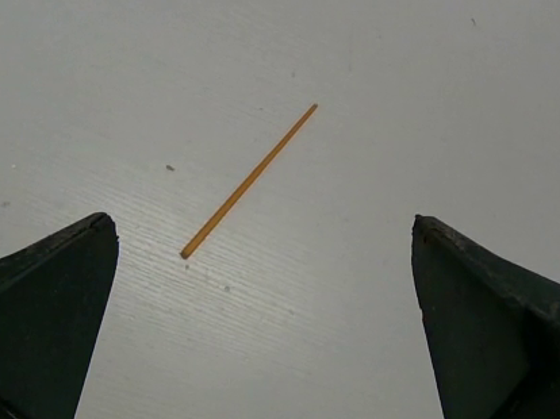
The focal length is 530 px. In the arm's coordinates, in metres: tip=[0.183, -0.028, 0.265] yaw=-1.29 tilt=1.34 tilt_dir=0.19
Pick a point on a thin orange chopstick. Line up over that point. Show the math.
Thin orange chopstick: pixel (246, 183)
Spot straight below the gripper: (136, 336)
Error right in the image ≈ 0.074 m
Error up in the image ≈ 0.126 m
Image right, in the arm's axes = (cos(yaw), sin(yaw)) = (cos(-1.29), sin(-1.29)) = (0.277, -0.961)
Image up, in the arm's axes = (-sin(yaw), cos(yaw)) = (0.961, 0.277)
Move = error right × image right + error up × image up = 0.074 × (0.277, -0.961) + 0.126 × (0.961, 0.277) = (0.142, -0.036) m
Goal = tip + move = (0.183, -0.028) + (0.142, -0.036) = (0.325, -0.064) m
Length of the move = √(0.142² + (-0.036)²) = 0.146 m
Lined up already (within 0.02 m)? 0.146 ≥ 0.02, so no
